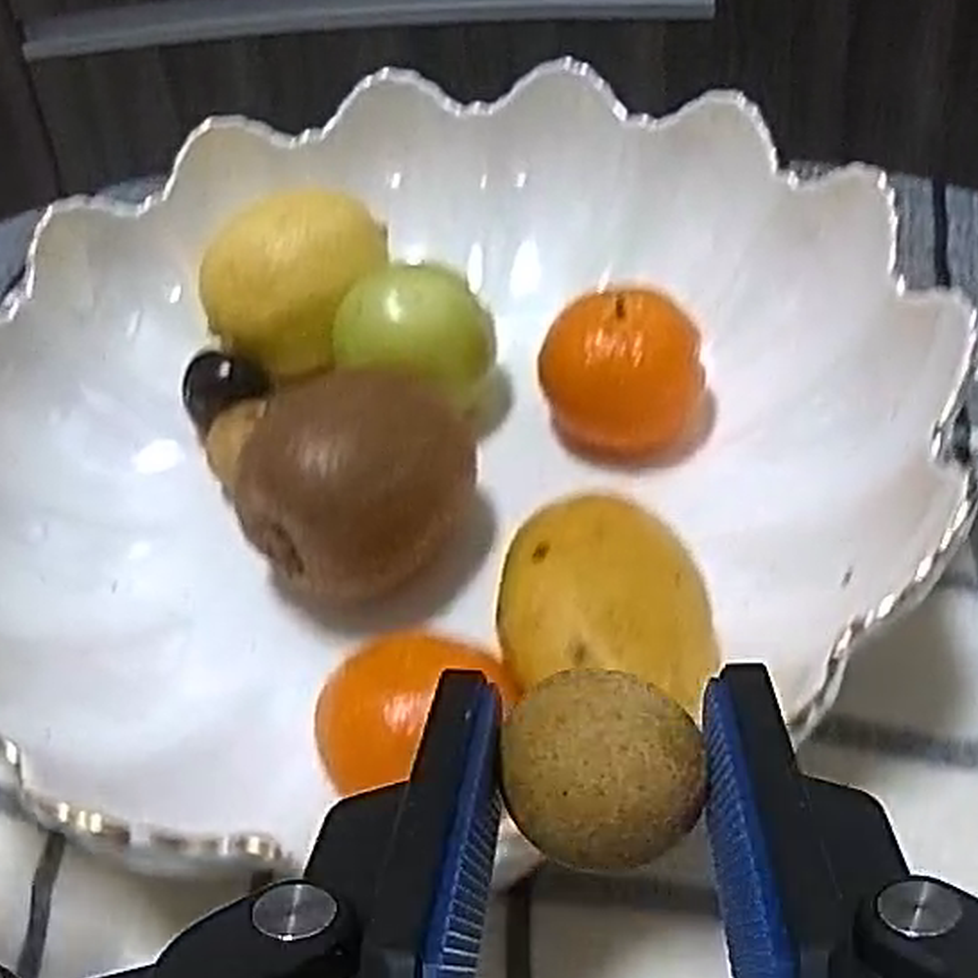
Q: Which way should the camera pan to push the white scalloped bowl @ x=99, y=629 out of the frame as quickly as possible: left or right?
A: right
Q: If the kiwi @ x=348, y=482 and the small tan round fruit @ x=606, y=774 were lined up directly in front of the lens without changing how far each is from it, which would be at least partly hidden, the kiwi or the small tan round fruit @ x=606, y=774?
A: the kiwi
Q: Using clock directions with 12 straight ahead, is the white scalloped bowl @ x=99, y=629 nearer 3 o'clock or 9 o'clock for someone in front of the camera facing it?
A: 3 o'clock
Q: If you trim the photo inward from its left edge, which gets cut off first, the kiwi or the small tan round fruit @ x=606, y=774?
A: the kiwi
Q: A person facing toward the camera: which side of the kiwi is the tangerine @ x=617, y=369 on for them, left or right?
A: left
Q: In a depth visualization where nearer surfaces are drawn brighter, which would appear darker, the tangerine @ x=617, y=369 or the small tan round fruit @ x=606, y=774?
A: the tangerine
